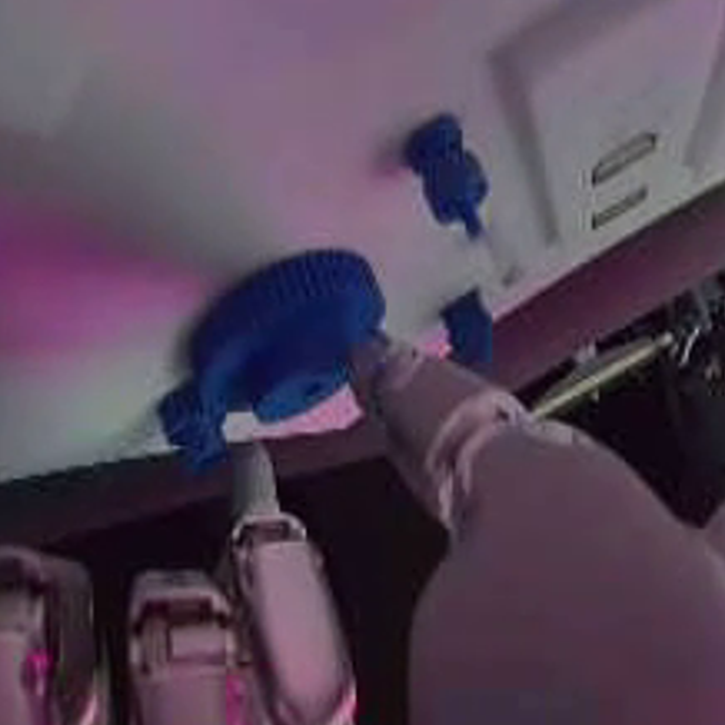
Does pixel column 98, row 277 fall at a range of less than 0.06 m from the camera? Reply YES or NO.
NO

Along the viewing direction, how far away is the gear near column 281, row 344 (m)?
approx. 0.126 m

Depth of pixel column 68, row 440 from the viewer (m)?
approx. 0.126 m

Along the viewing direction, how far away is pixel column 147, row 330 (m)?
approx. 0.109 m

